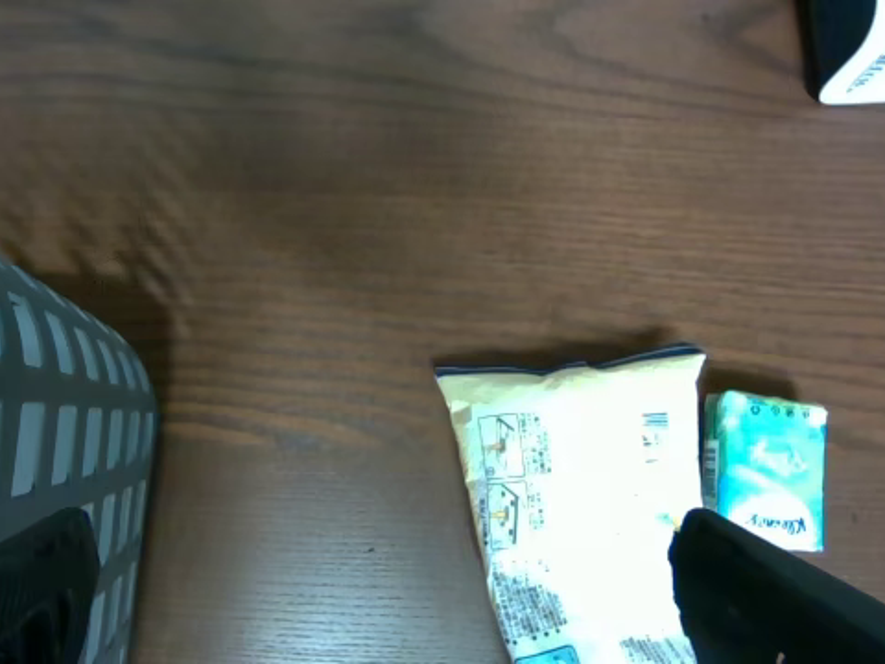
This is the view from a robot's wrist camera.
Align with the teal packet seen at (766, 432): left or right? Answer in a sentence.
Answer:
From the hand's current position, the teal packet seen at (766, 432) is to the right.
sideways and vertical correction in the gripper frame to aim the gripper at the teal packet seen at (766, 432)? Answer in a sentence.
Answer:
The sideways and vertical offset from the gripper's axis to the teal packet seen at (766, 432) is 19.4 centimeters to the right and 10.3 centimeters down.
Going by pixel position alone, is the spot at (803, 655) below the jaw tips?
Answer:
Yes.
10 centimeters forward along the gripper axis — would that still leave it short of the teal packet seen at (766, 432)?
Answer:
Yes
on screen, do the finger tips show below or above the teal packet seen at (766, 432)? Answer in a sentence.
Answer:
The finger tips appear below the teal packet seen at (766, 432) in the 2D image.
